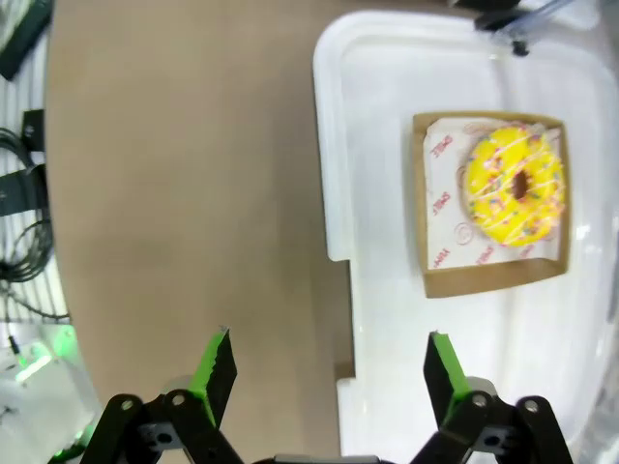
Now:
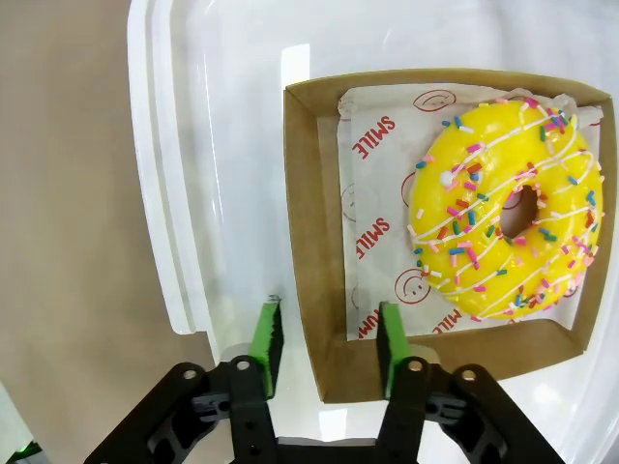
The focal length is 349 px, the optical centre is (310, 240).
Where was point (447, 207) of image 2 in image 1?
[487, 178]
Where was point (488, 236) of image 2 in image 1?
[507, 193]
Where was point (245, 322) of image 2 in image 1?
[366, 259]
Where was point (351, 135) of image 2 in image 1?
[430, 145]
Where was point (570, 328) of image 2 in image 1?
[555, 259]
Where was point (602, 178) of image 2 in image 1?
[561, 166]
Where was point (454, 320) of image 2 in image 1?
[487, 256]
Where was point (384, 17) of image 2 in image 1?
[446, 81]
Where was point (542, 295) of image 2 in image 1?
[537, 227]
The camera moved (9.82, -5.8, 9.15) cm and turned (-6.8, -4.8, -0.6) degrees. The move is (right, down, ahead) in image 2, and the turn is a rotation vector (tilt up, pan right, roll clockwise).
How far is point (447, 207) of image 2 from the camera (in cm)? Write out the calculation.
Match in image 1: (487, 178)
Lens distortion: too large to triangulate
Depth by eye ≈ 12.1 cm
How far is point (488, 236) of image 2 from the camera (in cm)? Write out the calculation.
Match in image 1: (507, 193)
Lens distortion: too large to triangulate
Depth by eye ≈ 12.0 cm
